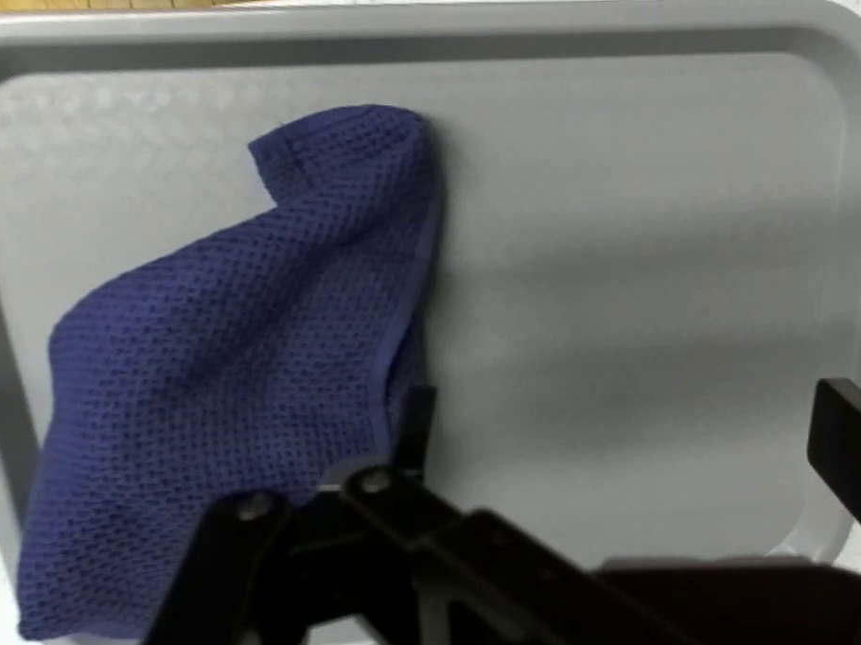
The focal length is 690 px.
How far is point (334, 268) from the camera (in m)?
0.276
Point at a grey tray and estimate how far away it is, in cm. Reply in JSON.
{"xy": [668, 133], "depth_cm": 30.8}
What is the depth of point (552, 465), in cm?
35.1
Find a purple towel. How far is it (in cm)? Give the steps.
Pixel: (236, 357)
Opposite edges: (18, 576), (439, 189)
Size in the image = √((439 - 18)² + (576 - 189)²) = 572 px
True size ≈ 22.6 cm
Depth = focal length · true size / size in the image = 690 · 22.6 / 572 = 27.3 cm
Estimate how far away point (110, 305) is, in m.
0.255
